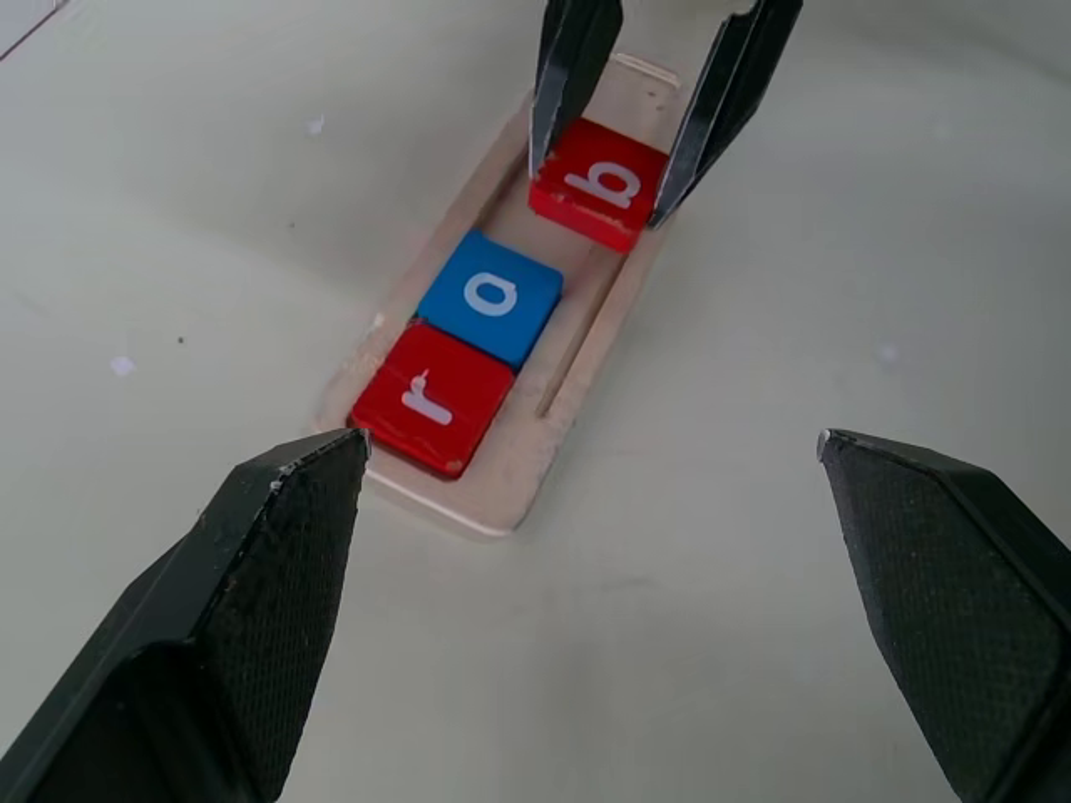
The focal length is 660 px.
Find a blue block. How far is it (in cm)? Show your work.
Pixel: (492, 296)
Endpoints: (443, 270), (545, 325)
Apparent span = √((545 - 443)² + (325 - 270)²) = 116 px
Physical span ≈ 3.2 cm
Depth = focal length · physical span / apparent span = 660 · 3.2 / 116 = 18.2 cm
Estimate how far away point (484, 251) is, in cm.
18.8
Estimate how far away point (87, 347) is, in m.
0.176
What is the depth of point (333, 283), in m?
0.189
